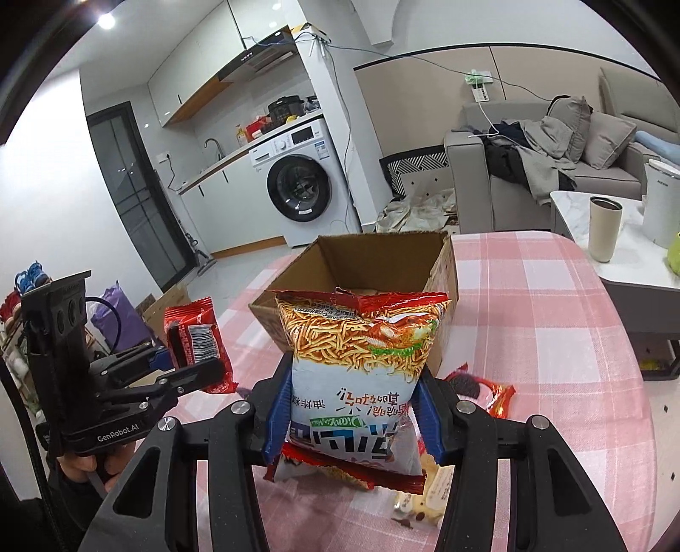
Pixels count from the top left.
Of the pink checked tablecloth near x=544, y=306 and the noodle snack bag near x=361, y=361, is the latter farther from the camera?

no

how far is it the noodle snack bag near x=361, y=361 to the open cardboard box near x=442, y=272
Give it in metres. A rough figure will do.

0.17m or so.

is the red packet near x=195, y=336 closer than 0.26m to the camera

yes

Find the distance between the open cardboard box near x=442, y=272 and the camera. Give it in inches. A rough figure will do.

Depth: 9in.

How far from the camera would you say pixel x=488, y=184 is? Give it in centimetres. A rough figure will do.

It's roughly 106cm from the lens.

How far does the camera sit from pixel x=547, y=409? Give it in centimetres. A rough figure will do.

Roughly 17cm from the viewpoint.

